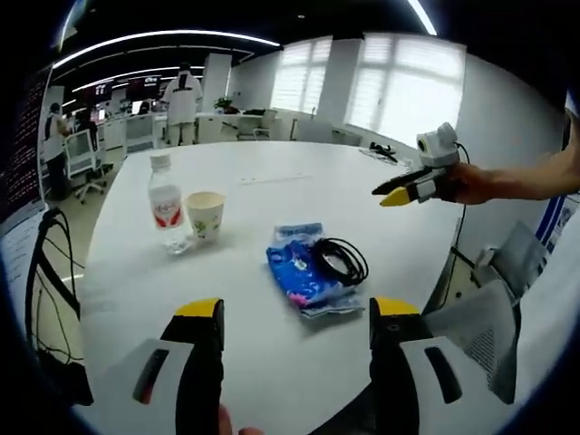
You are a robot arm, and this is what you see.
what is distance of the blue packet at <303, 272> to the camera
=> 0.30 metres
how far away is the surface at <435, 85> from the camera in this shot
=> 1.54 metres
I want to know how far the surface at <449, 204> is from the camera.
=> 0.91 metres
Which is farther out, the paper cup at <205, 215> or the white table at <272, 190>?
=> the white table
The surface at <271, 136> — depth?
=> 3.24 metres
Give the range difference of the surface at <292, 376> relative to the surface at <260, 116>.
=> -3.04 metres
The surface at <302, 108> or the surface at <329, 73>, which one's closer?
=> the surface at <329, 73>
